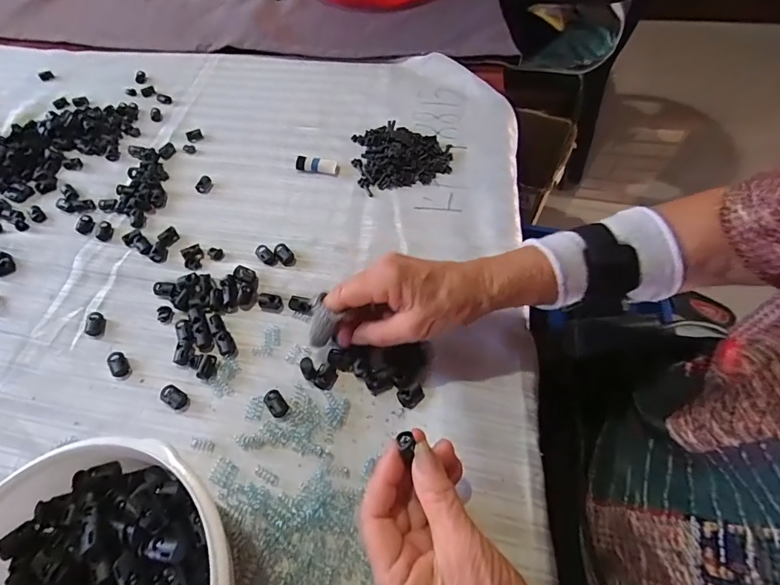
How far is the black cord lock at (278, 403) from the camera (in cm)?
34.0
